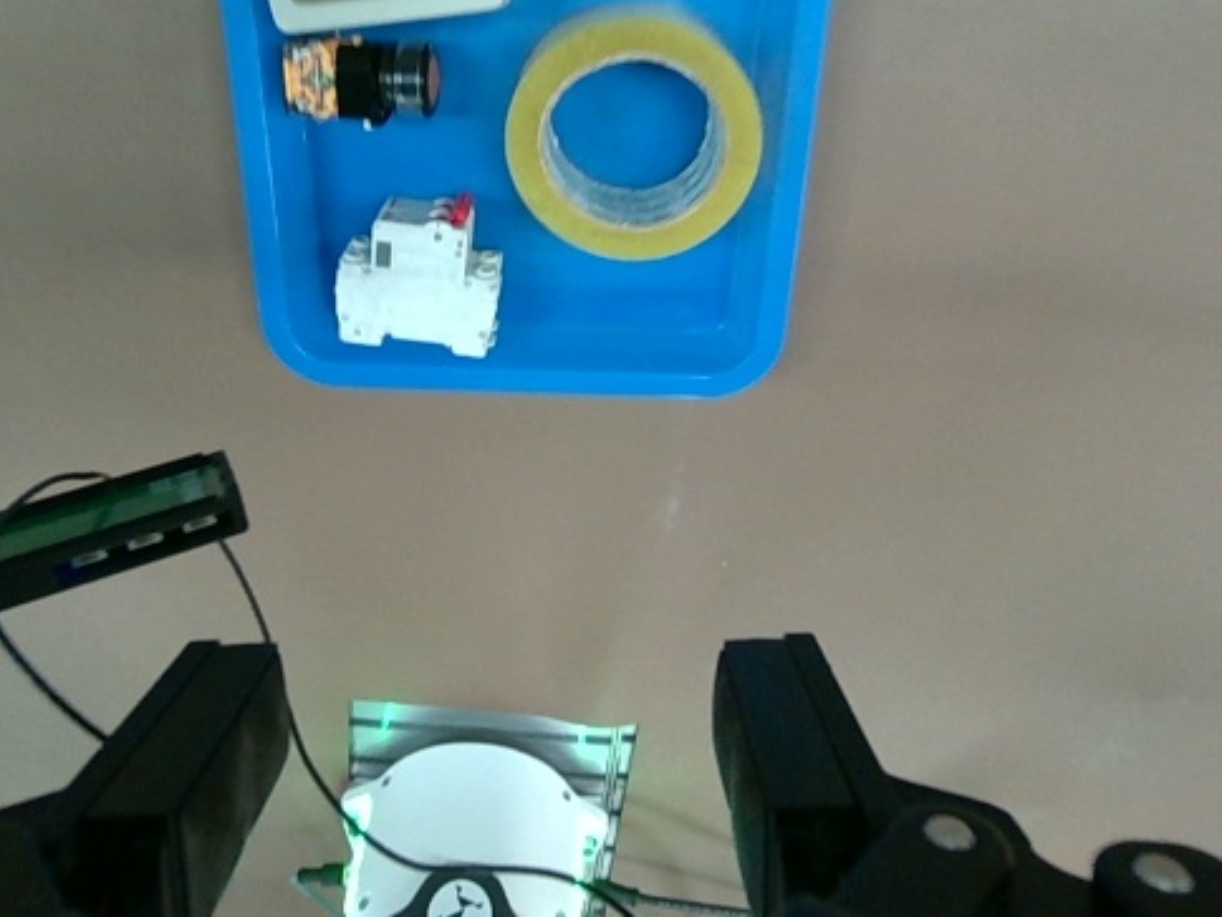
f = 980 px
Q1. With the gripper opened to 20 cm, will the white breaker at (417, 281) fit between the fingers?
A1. Yes

